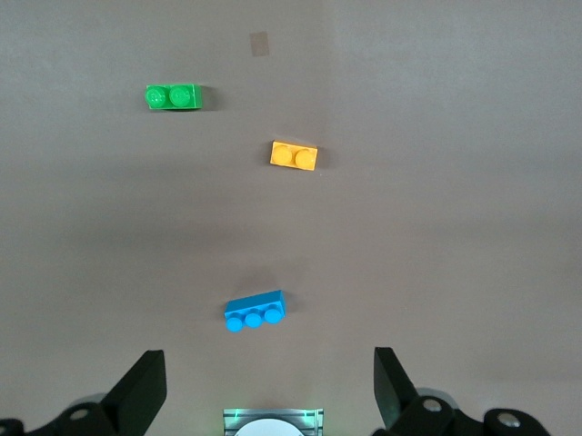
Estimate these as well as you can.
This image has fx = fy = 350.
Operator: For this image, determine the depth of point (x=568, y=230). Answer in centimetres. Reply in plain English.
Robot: Looks like 56.6 centimeters.
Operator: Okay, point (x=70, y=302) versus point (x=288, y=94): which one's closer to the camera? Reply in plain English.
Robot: Point (x=288, y=94) is in front.
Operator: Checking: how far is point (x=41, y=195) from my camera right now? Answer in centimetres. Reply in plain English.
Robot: Point (x=41, y=195) sits about 54.5 centimeters away.
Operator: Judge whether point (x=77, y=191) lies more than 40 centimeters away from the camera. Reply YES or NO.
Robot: YES
